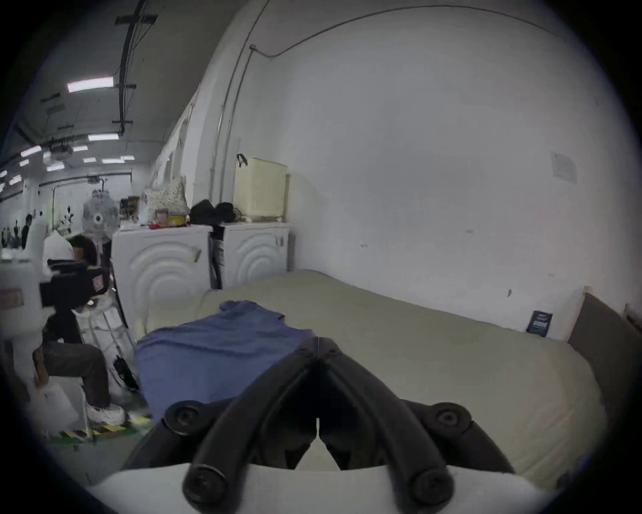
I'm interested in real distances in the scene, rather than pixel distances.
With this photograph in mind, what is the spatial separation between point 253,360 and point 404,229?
102.3 cm

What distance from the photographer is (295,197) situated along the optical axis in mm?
1571

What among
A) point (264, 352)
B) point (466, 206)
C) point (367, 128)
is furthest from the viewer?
point (367, 128)

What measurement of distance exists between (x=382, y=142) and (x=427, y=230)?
25.26 inches

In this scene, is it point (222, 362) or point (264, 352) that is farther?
point (264, 352)

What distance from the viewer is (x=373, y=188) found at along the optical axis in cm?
115.0

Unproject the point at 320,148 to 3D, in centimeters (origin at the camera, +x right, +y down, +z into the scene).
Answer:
(-0.2, -86.4, 135.5)

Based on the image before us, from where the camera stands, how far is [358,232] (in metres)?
1.259

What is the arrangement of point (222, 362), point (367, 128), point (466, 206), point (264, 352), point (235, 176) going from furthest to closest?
point (235, 176) > point (367, 128) > point (466, 206) > point (264, 352) > point (222, 362)

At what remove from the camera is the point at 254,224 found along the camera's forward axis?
1189mm

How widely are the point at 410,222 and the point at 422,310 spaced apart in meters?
0.508

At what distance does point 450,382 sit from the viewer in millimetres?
407

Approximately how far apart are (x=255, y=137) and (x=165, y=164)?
2.065 meters

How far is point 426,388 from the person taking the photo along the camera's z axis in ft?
1.322

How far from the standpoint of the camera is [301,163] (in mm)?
1487

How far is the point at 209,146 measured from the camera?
58.21 inches

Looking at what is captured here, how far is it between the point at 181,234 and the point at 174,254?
0.363ft

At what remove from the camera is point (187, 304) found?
72.6cm

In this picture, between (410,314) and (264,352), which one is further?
(410,314)

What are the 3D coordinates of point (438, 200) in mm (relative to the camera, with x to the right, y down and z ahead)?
(666, -320, 915)

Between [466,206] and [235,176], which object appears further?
[235,176]

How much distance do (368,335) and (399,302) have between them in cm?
44.0

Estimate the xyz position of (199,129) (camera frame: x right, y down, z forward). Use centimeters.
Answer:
(-125.1, -132.0, 140.1)
